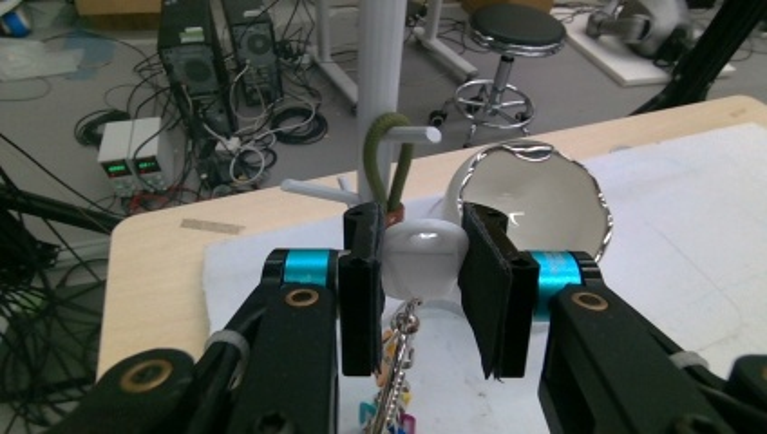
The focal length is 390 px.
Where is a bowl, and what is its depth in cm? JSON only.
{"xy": [532, 194], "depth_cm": 36.9}
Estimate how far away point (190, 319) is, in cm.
34.8
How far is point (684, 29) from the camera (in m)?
1.95
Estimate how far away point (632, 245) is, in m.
0.41
